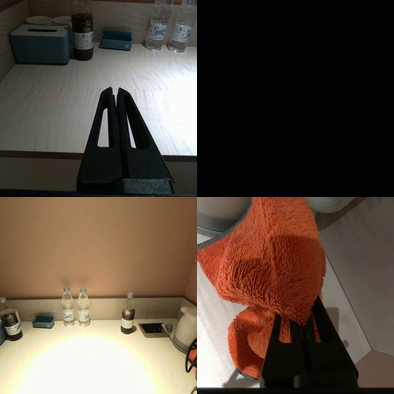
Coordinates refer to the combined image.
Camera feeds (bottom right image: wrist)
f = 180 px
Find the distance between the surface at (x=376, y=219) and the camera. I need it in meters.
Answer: 0.150 meters
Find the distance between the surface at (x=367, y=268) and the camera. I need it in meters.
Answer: 0.190 meters
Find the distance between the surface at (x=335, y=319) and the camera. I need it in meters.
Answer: 0.256 meters
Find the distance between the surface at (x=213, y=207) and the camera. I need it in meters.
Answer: 0.133 meters
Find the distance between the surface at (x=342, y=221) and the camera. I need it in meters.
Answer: 0.180 meters
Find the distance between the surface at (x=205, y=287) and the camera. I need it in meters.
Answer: 0.190 meters
